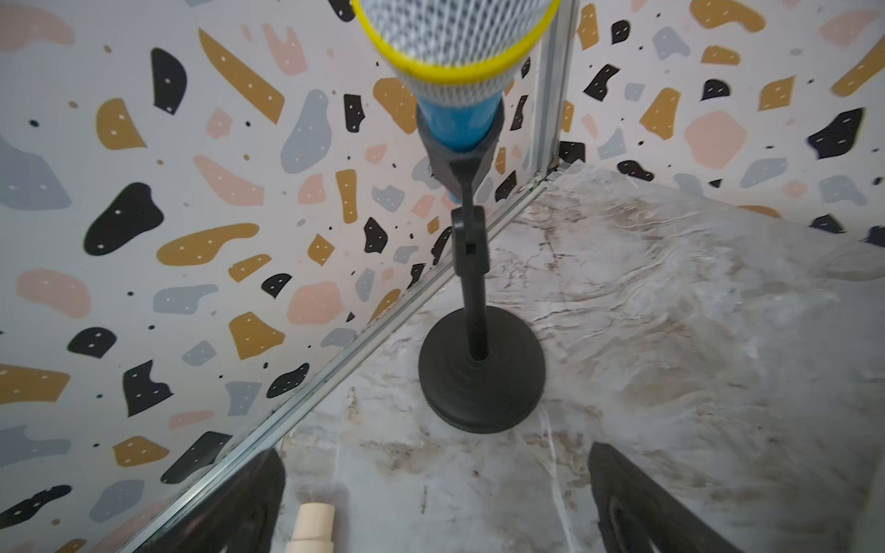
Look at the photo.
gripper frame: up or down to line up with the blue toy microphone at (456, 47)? up
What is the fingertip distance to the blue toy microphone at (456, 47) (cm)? 10.5 cm
